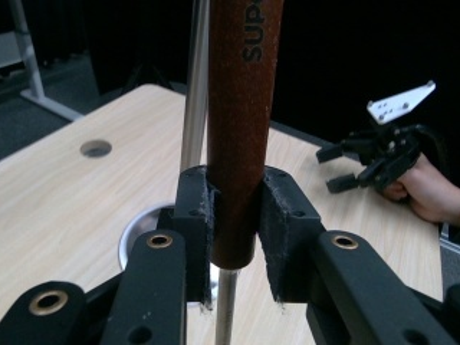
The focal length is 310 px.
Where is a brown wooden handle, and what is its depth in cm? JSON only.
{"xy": [245, 19], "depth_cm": 7.5}
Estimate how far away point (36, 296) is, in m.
0.057
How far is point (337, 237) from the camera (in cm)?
7.2
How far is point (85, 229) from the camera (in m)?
0.380
